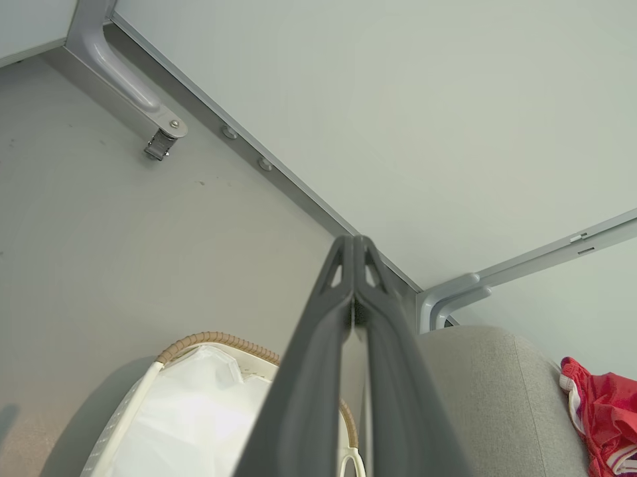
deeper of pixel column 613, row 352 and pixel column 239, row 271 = pixel column 613, row 352
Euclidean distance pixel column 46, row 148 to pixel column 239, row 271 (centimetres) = 36
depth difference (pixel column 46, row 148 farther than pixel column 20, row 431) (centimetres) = 16
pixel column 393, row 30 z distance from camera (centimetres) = 53
